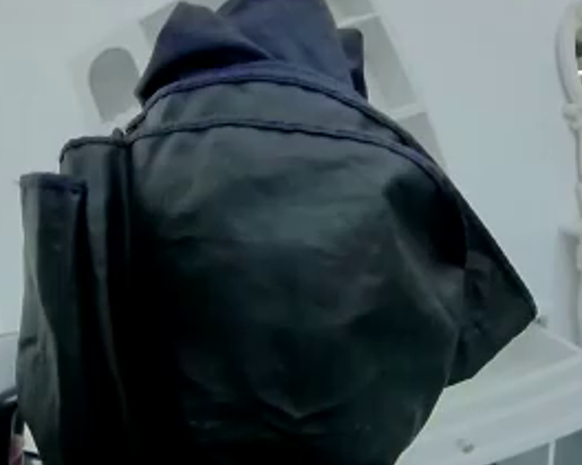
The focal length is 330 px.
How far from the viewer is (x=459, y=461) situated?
427mm

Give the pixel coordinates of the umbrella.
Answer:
(252, 294)

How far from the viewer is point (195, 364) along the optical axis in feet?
0.20

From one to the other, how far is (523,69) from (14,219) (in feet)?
7.40

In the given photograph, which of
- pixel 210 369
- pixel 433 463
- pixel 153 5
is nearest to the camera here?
pixel 210 369

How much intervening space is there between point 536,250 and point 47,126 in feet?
6.83

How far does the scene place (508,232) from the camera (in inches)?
46.95

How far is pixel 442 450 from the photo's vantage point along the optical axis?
17.14 inches

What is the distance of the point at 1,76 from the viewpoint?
1.27 meters

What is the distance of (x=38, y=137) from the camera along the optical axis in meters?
1.26

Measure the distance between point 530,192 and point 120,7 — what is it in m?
1.77

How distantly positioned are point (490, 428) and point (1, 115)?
2098 mm

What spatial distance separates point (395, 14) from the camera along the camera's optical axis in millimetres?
1027

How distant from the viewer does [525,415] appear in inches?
17.08

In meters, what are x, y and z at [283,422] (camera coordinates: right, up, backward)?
(-0.001, -0.038, -0.060)

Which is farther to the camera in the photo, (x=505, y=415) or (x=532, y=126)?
(x=532, y=126)

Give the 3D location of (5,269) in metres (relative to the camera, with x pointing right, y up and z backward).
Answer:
(-1.383, -0.121, -1.286)
